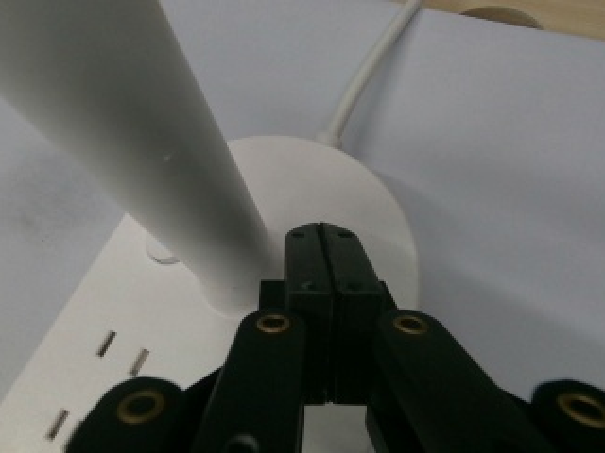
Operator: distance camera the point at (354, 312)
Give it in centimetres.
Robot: 7.1
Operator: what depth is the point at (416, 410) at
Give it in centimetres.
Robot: 5.3
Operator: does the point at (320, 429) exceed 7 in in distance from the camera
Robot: No.
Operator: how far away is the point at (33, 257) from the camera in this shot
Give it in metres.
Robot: 0.168
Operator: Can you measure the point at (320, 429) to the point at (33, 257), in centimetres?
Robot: 14.4
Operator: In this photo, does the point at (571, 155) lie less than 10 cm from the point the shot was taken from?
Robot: No.
